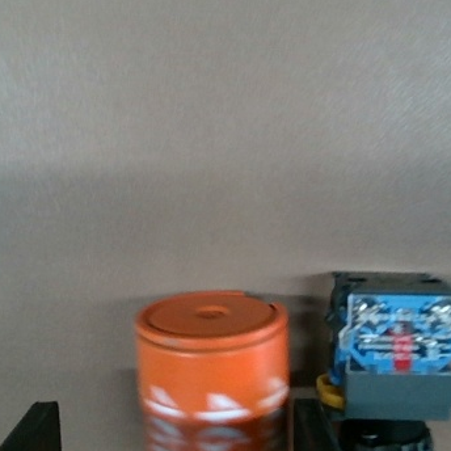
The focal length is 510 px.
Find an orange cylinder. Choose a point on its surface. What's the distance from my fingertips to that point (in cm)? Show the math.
Where the fingertips would meet: pixel (178, 420), depth ≈ 16.4 cm
Orange cylinder: pixel (213, 348), depth ≈ 13.5 cm
Ahead = object depth - fingertip depth = 13.5 - 16.4 = -2.9 cm
Right of the fingertips ≈ 1.1 cm
Down from the fingertips ≈ -3.0 cm
Straight-line distance = √(ahead² + right² + down²) = √((-2.9)² + 1.1² + (-3.0)²) = 4.3 cm
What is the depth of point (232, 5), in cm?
15.8
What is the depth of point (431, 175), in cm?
16.3
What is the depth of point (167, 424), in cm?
14.1
